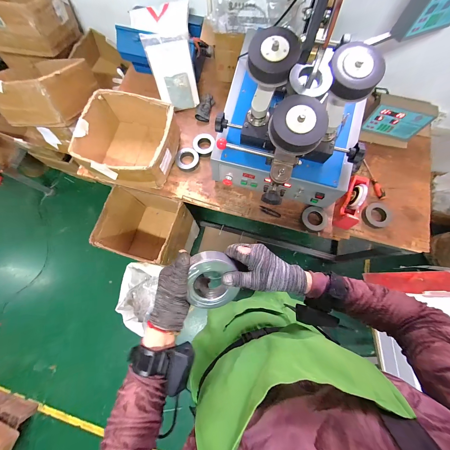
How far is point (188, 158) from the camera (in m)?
0.898
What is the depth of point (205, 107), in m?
0.960
